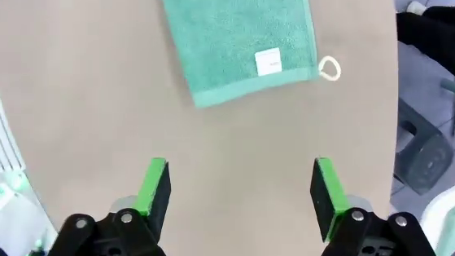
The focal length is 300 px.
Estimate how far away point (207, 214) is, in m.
0.434
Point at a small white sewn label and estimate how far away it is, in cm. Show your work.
Position in the image: (268, 60)
Edges: (266, 49), (271, 73)
Span in the image = √((271 - 266)² + (73 - 49)²) = 25 px
Actual span ≈ 3.2 cm
Distance = focal length × actual span / span in the image = 300 × 3.2 / 25 = 38.4 cm
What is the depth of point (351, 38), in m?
0.378
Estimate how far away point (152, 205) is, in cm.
10.6
